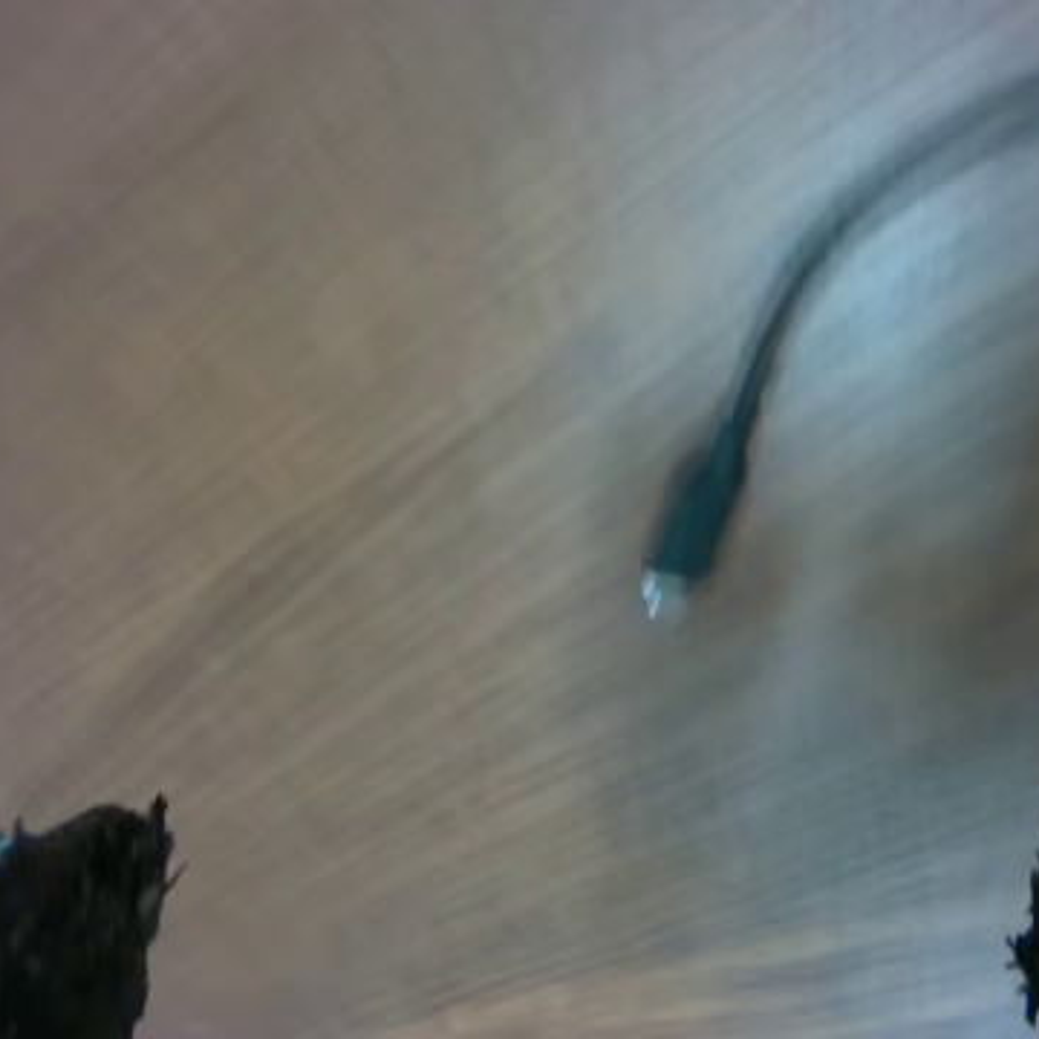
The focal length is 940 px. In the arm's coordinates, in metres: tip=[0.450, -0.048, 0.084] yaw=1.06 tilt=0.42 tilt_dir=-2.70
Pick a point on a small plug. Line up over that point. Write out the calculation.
Small plug: at (711, 477)
Where the gripper would land: (772, 616)
Offset right in the picture ≈ -0.012 m
Offset up in the picture ≈ 0.025 m
Picture right, in the arm's axes = (cos(yaw), sin(yaw)) = (cos(1.06), sin(1.06)) = (0.489, 0.872)
Picture up, in the arm's axes = (-sin(yaw), cos(yaw)) = (-0.872, 0.489)
Move = offset right * picture right + offset up * picture up = -0.012 * (0.489, 0.872) + 0.025 * (-0.872, 0.489) = (-0.028, 0.002) m
New position = tip + move = (0.450, -0.048) + (-0.028, 0.002) = (0.422, -0.046) m
Distance to move = sqrt((-0.028)^2 + 0.002^2) = 0.028 m
Already lined up (within 0.02 m)? 0.028 >= 0.02, so no
